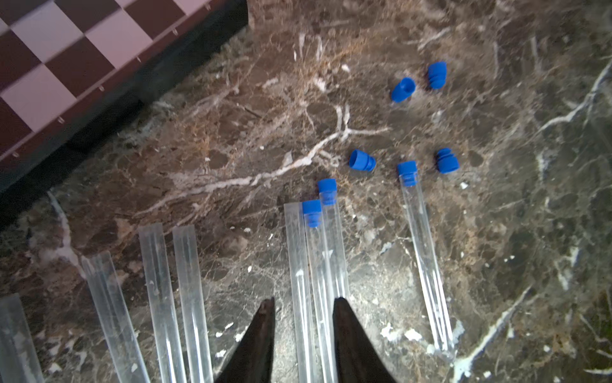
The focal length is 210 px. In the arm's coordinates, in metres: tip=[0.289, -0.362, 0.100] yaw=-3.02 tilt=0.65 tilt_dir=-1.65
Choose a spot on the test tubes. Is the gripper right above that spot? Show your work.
Test tubes: pixel (297, 265)
Where the gripper would land: (286, 268)
Error right in the picture ≈ 0.009 m
Error up in the picture ≈ 0.002 m
Picture right, in the arm's axes = (cos(yaw), sin(yaw)) = (cos(-3.02), sin(-3.02)) = (-0.993, -0.121)
Picture up, in the arm's axes = (-sin(yaw), cos(yaw)) = (0.121, -0.993)
Move = error right × picture right + error up × picture up = 0.009 × (-0.993, -0.121) + 0.002 × (0.121, -0.993) = (-0.009, -0.003) m
Target = tip + move = (0.289, -0.362) + (-0.009, -0.003) = (0.280, -0.365) m
Distance to move = √((-0.009)² + (-0.003)²) = 0.009 m
Lined up (within 0.02 m)? 0.009 < 0.02, so yes
